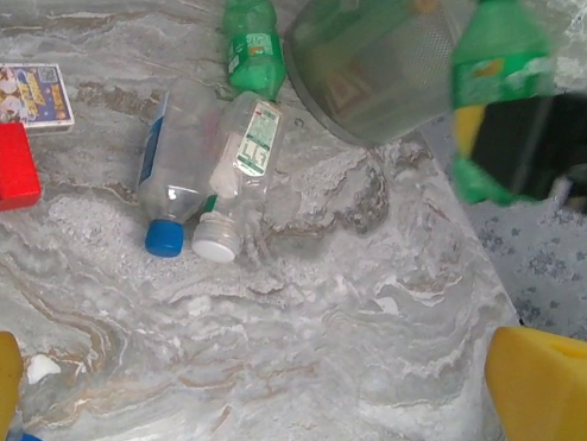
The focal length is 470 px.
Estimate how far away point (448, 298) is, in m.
0.583
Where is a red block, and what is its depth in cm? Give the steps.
Position in the image: (8, 163)
Edges: (1, 122), (21, 207)
Size in pixels = √((21 - 1)² + (207 - 122)²) = 87 px
Real size ≈ 6.5 cm
Depth = focal length × real size / size in pixels = 470 × 6.5 / 87 = 35.1 cm
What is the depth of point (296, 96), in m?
0.581
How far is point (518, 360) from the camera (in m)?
0.083
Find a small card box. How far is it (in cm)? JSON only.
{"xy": [7, 95], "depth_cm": 37.1}
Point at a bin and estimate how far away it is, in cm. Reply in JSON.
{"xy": [368, 62], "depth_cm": 49.5}
